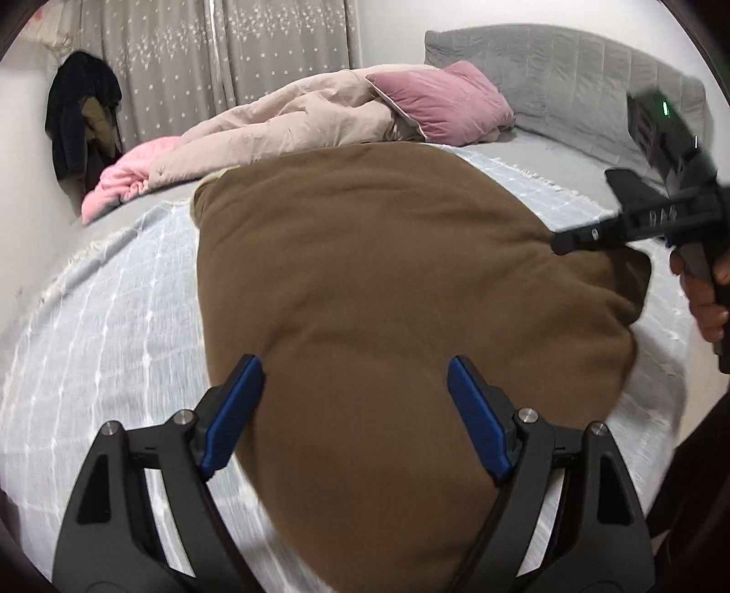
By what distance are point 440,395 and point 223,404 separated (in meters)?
0.086

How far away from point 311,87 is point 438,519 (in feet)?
3.407

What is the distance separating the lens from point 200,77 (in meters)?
1.374

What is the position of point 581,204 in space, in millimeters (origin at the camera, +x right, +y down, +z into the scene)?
(495, -190, 446)

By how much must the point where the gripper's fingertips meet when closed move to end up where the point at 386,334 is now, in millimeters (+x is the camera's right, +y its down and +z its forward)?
(15, -14, 2)

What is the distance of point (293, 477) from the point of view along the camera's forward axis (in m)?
0.089

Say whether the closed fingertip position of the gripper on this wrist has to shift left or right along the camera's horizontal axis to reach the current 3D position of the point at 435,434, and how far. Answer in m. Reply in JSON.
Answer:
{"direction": "right", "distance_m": 0.032}

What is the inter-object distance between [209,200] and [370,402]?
0.730 feet

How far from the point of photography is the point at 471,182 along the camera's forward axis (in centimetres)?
20.5

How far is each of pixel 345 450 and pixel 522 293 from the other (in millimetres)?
130

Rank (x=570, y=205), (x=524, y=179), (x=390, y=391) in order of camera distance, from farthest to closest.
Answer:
1. (x=524, y=179)
2. (x=570, y=205)
3. (x=390, y=391)

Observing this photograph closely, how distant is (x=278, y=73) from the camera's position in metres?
1.660

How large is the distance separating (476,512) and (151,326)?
1.000 ft

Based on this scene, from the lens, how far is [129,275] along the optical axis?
0.320m

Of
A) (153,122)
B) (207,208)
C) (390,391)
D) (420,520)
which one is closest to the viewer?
(420,520)

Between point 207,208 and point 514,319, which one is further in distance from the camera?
point 207,208

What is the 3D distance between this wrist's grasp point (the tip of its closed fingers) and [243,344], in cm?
5.7

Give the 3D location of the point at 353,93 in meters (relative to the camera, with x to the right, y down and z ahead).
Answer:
(-0.005, -0.656, 0.767)

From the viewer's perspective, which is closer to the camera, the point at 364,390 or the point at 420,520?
the point at 420,520

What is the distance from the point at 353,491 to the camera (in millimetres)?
85

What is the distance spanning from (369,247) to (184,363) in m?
0.176

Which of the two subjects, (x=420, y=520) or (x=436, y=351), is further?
(x=436, y=351)

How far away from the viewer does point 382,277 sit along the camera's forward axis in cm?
15.1

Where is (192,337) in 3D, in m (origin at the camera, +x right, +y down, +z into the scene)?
(-0.145, 0.041, 0.219)

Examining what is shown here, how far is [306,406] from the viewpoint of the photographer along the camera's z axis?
0.109 meters

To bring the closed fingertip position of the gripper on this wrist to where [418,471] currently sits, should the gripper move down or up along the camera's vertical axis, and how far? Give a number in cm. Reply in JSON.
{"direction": "down", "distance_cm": 3.3}

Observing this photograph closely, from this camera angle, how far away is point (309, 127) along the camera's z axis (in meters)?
0.707
